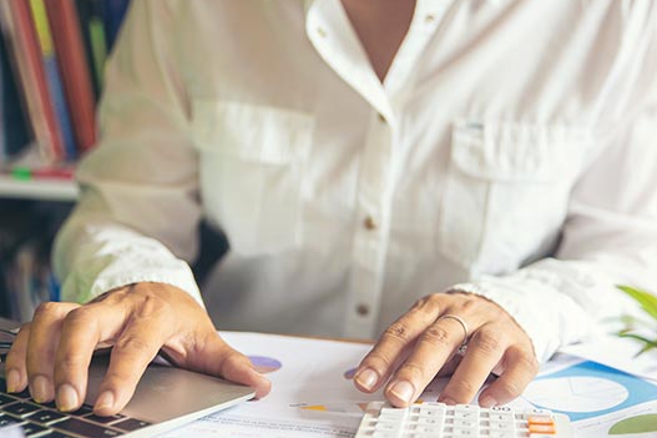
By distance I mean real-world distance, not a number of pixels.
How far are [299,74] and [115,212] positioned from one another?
26 centimetres

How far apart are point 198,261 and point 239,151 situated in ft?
1.15

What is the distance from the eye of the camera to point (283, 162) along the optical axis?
1.11 metres

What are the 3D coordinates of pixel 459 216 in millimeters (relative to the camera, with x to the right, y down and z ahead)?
(147, -3, 1096)

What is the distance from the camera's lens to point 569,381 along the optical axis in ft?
2.63

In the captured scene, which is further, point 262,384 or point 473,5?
point 473,5

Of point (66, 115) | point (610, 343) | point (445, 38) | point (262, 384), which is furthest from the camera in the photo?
point (66, 115)

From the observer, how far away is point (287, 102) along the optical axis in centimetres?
112

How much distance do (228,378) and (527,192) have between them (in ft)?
1.59

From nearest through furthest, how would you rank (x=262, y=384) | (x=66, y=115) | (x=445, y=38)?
1. (x=262, y=384)
2. (x=445, y=38)
3. (x=66, y=115)

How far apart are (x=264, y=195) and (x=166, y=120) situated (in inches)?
5.9

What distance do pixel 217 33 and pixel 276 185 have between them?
187 millimetres

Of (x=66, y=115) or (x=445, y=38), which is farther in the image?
(x=66, y=115)

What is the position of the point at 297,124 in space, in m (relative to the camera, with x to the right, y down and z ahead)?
(-0.04, -0.11, 1.11)

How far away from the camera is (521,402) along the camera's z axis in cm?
74

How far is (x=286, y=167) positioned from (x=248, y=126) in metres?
0.06

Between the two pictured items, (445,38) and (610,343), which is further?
(445,38)

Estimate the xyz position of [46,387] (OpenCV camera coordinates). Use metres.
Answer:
(-0.19, 0.12, 0.68)

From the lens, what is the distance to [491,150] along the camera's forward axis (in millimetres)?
1071

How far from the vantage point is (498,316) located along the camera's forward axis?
82 cm

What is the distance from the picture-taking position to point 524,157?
3.54 ft

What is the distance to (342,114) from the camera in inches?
43.0

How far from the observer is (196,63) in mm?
1134
